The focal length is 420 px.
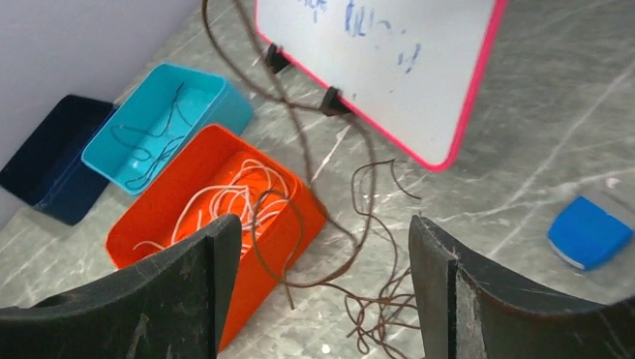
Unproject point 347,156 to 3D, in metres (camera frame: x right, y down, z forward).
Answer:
(0.033, -0.025, 0.454)

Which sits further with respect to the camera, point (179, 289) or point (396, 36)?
point (396, 36)

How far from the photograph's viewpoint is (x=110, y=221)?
58.9 centimetres

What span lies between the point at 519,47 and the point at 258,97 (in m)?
0.332

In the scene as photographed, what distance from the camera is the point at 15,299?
59.5 centimetres

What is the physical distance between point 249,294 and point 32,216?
0.500 meters

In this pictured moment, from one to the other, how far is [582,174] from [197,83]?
504mm

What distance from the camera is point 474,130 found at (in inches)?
15.62

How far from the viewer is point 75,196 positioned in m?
0.608

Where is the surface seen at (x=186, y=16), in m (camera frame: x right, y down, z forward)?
(-0.264, -0.328, 0.854)

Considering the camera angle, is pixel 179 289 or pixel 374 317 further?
pixel 374 317

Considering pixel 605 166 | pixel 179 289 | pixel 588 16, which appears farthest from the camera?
pixel 588 16

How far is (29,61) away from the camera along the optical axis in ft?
2.264

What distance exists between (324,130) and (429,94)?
17.5 centimetres

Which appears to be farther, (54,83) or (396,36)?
(54,83)

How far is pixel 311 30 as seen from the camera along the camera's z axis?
0.483 metres

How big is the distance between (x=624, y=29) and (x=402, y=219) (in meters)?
0.279

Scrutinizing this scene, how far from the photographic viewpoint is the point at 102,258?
1.821ft

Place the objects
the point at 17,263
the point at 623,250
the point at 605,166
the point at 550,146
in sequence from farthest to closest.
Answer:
the point at 17,263 > the point at 550,146 > the point at 605,166 > the point at 623,250

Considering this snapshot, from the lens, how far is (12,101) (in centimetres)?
69.0

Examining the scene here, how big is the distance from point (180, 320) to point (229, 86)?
0.466 meters

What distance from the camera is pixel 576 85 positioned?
0.371 m

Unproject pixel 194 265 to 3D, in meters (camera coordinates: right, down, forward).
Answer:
(-0.030, 0.021, 0.104)
